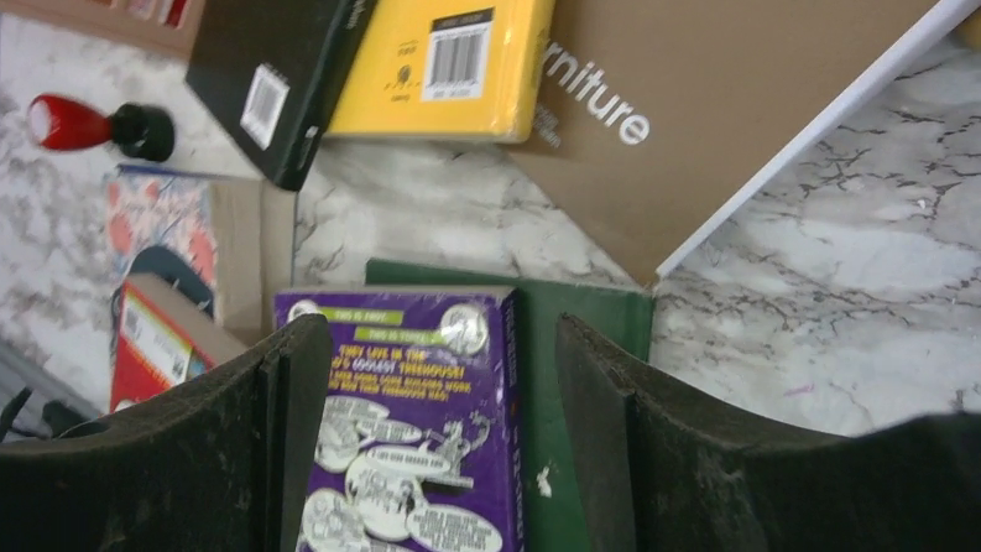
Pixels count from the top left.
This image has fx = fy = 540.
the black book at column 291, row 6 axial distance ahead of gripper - 0.18 meters
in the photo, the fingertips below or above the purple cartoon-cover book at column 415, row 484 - above
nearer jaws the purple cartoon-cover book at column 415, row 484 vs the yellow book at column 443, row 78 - the yellow book
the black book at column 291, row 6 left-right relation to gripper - left
